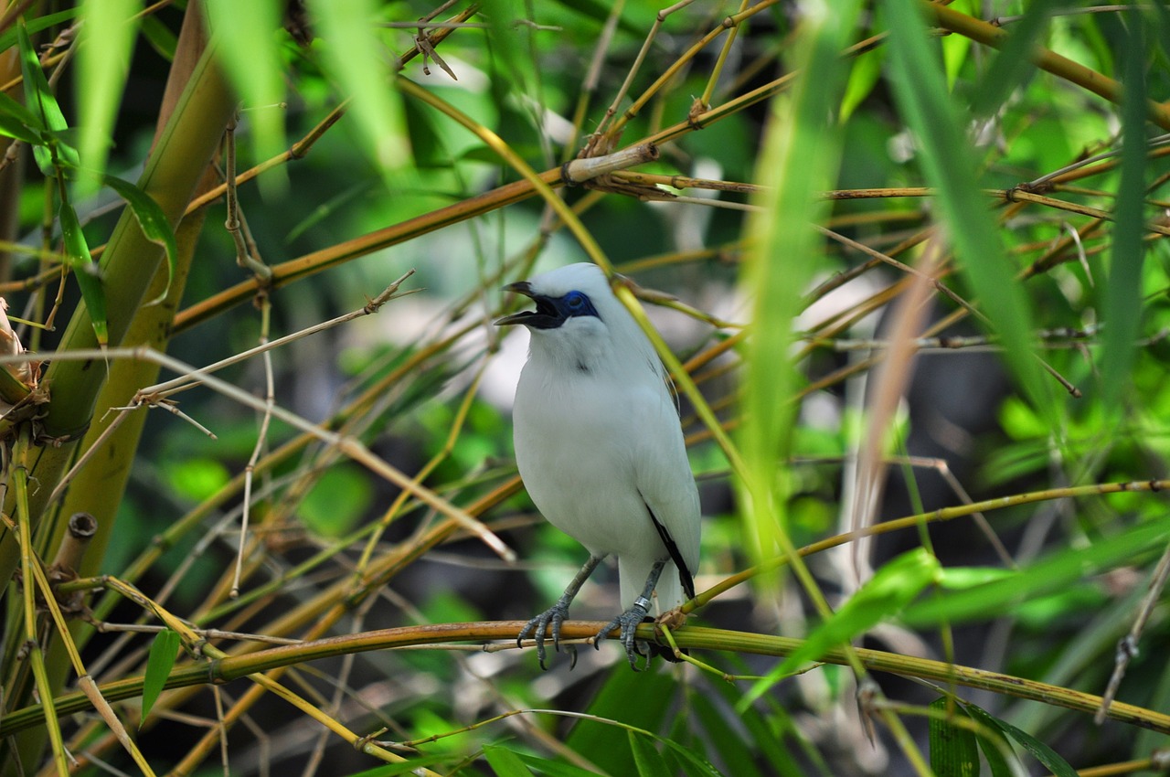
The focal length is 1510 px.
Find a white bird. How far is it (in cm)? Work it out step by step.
Position in the image: (605, 450)
Edges: (563, 267), (647, 656)
Size in the image = √((647 - 563)² + (656 - 267)²) = 398 px
Actual size ≈ 21.7 cm
Distance from the camera = focal length · actual size / size in the image = 1510 · 21.7 / 398 = 82.3 cm
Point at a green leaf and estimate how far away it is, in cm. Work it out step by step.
Position in the image: (1126, 227)
Edges: (1119, 409), (1140, 13)
Size in the image = √((1140 - 1119)² + (409 - 13)²) = 397 px
Actual size ≈ 13.6 cm
Distance from the camera = focal length · actual size / size in the image = 1510 · 13.6 / 397 = 51.7 cm
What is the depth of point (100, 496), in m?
0.73
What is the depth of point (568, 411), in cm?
80.2
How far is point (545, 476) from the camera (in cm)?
80.7
